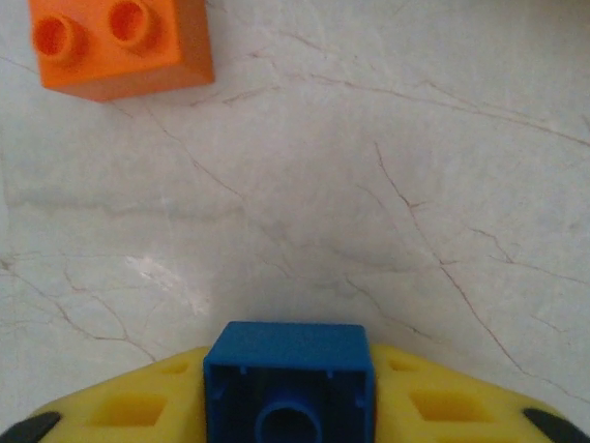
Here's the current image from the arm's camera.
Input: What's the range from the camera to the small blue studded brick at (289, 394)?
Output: Around 7.9 centimetres.
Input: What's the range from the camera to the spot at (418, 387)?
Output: Around 7.1 centimetres.
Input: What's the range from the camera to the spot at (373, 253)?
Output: Around 9.4 centimetres.
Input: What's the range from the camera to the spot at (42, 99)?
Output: Around 10.2 centimetres.
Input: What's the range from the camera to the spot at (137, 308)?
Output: Around 10.5 centimetres.
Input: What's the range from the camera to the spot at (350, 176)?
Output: Around 9.3 centimetres.
